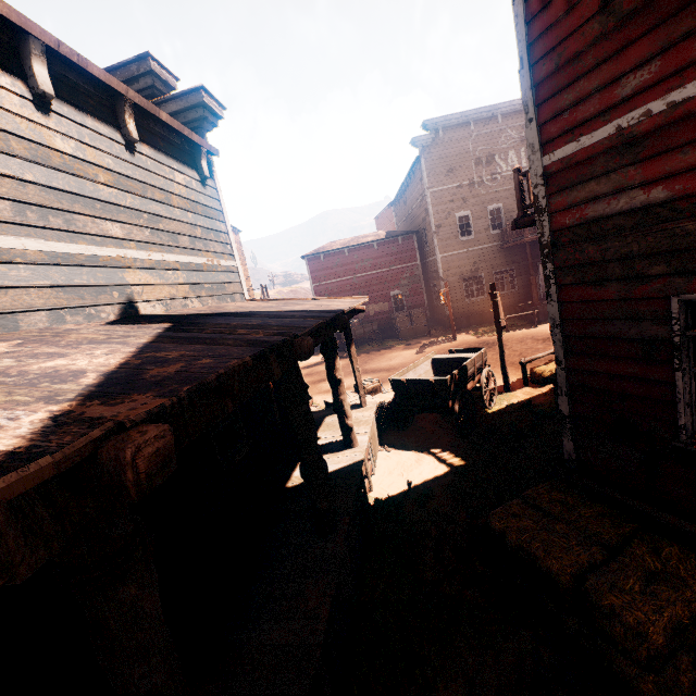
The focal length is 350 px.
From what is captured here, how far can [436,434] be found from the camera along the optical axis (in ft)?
29.5

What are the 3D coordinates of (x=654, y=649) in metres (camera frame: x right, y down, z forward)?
(2.49, 2.46, 2.84)

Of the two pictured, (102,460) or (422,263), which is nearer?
(102,460)

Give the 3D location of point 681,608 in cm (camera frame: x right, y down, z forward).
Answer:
(283, 221, 296)

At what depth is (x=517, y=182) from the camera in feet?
26.2

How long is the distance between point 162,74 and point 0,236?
18.5 feet

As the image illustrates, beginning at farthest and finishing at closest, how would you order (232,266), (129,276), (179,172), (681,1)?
1. (232,266)
2. (179,172)
3. (129,276)
4. (681,1)

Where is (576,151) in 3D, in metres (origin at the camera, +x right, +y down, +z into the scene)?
(2.46, -2.11, 3.73)

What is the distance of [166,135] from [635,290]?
6769 millimetres

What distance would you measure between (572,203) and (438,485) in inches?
206

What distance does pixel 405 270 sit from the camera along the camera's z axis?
82.5 feet

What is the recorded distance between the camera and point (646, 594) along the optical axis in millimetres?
3051

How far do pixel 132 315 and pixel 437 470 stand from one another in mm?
6196

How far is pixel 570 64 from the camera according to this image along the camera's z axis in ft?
11.8

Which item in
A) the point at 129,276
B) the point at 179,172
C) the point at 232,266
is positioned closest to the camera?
the point at 129,276

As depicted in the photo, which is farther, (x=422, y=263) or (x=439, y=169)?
(x=422, y=263)

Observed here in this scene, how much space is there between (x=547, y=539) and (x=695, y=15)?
4822 millimetres

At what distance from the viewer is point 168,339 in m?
2.67

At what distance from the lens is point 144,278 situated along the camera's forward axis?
4.54 m

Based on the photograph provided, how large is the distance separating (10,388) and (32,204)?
2.80 metres

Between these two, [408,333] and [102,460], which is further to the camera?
[408,333]

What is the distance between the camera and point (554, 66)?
372cm

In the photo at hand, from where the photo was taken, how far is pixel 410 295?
2545 centimetres
